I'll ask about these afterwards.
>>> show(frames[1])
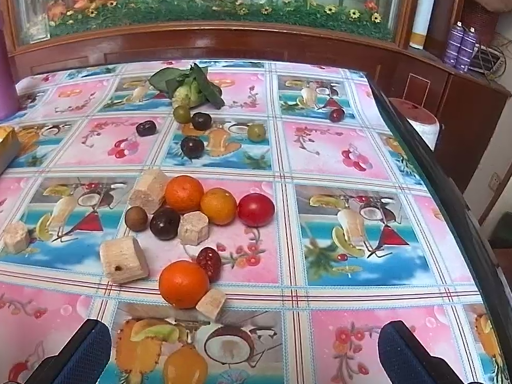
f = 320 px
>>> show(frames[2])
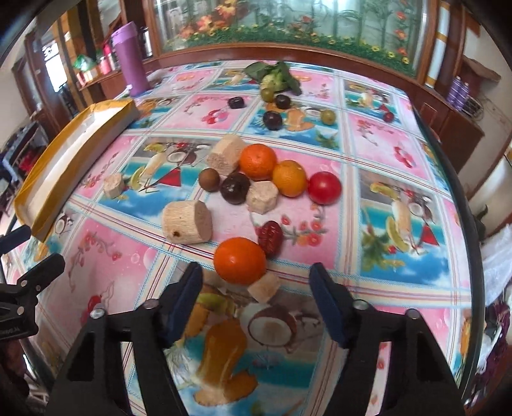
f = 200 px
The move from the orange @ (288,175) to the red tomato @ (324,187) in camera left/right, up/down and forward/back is 3.0 centimeters right, 1.0 centimeters down and 0.3 centimeters back.
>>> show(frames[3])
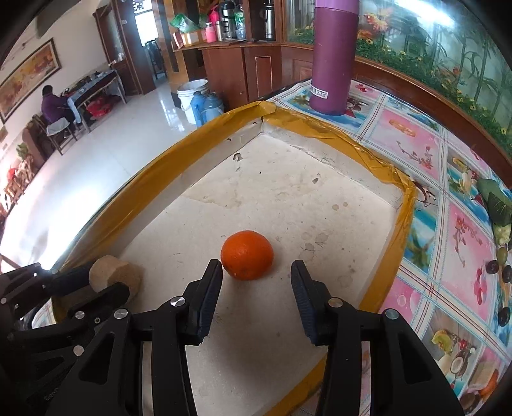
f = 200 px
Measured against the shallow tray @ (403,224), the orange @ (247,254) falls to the left in the image.
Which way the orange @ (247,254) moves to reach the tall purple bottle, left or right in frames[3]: right.
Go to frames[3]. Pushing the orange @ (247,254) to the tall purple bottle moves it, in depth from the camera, farther
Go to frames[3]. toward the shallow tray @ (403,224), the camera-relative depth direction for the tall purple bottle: closer
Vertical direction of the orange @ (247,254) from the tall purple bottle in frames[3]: down
